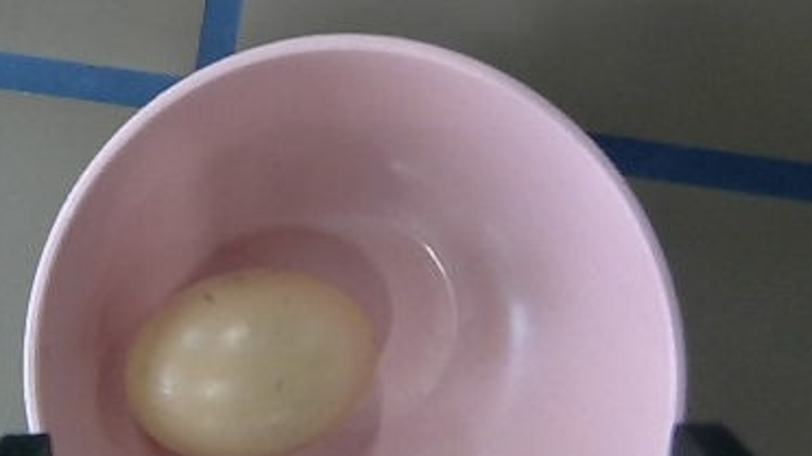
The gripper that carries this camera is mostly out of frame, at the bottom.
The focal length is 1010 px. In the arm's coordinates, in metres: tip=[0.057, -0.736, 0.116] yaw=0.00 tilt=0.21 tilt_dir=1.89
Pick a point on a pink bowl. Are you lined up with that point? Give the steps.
Pink bowl: at (383, 164)
Going straight down, the gripper lands at: (349, 365)
Gap right in the picture ≈ 0.009 m
Gap up in the picture ≈ 0.047 m
Picture right, in the arm's axes = (cos(yaw), sin(yaw)) = (cos(0.00), sin(0.00)) = (1.000, 0.000)
Picture up, in the arm's axes = (-sin(yaw), cos(yaw)) = (0.000, 1.000)
Move = gap right × picture right + gap up × picture up = 0.009 × (1.000, 0.000) + 0.047 × (0.000, 1.000) = (0.009, 0.047) m
New position = tip + move = (0.057, -0.736) + (0.009, 0.047) = (0.066, -0.689) m
Length of the move = √(0.009² + 0.047²) = 0.048 m
Lined up (within 0.02 m)? 0.048 ≥ 0.02, so no
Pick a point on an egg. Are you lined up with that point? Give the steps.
Egg: at (252, 365)
Going straight down, the gripper lands at: (349, 365)
Gap right in the picture ≈ -0.023 m
Gap up in the picture ≈ 0.001 m
Picture right, in the arm's axes = (cos(yaw), sin(yaw)) = (cos(0.00), sin(0.00)) = (1.000, 0.000)
Picture up, in the arm's axes = (-sin(yaw), cos(yaw)) = (0.000, 1.000)
Move = gap right × picture right + gap up × picture up = -0.023 × (1.000, 0.000) + 0.001 × (0.000, 1.000) = (-0.023, 0.001) m
New position = tip + move = (0.057, -0.736) + (-0.023, 0.001) = (0.034, -0.735) m
Length of the move = √((-0.023)² + 0.001²) = 0.023 m
Lined up (within 0.02 m)? 0.023 ≥ 0.02, so no
